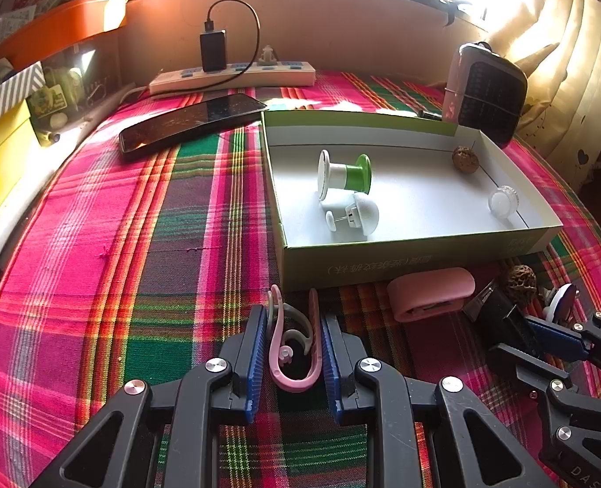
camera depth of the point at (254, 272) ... 145 millimetres.
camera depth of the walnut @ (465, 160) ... 218 millimetres.
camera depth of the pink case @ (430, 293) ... 118 millimetres.
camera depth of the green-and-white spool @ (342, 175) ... 166 millimetres.
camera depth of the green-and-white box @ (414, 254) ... 128 millimetres.
